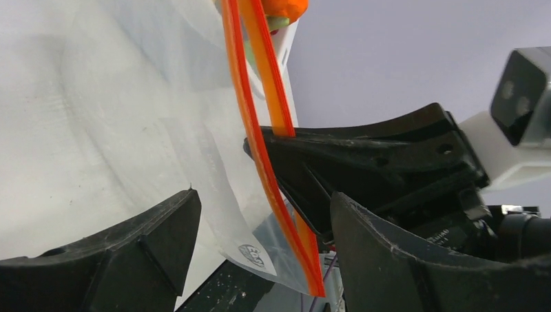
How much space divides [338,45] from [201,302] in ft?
2.212

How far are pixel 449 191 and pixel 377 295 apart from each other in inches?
3.88

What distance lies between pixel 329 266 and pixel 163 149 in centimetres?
72.9

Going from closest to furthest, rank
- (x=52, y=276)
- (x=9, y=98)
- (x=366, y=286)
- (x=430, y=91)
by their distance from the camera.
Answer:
(x=52, y=276) < (x=366, y=286) < (x=9, y=98) < (x=430, y=91)

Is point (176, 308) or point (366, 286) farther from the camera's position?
point (176, 308)

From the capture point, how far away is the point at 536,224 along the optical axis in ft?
0.582

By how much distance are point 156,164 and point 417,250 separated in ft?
1.237

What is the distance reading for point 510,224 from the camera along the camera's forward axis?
0.613ft

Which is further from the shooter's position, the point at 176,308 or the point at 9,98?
the point at 176,308

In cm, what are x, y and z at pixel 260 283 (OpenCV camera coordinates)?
(-3.2, 25.8, 59.6)

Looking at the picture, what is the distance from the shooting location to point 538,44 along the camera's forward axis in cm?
64.0

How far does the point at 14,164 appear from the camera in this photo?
25.8 cm

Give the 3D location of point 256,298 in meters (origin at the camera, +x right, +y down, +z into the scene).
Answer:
(-0.038, 0.281, 0.580)

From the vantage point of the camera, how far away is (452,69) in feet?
2.341

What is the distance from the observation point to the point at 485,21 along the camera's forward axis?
25.82 inches

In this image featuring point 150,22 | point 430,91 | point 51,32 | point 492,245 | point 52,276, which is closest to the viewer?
point 52,276

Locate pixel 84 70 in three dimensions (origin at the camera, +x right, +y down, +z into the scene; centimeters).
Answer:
(-20.8, -9.3, 32.2)

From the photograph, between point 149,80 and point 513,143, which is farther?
point 149,80

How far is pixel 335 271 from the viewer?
39.99 inches

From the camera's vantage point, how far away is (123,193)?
350 millimetres

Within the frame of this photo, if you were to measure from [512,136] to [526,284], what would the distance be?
15.6 cm

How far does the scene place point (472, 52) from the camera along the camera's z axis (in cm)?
68.6

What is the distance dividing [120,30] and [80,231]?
24.2 cm
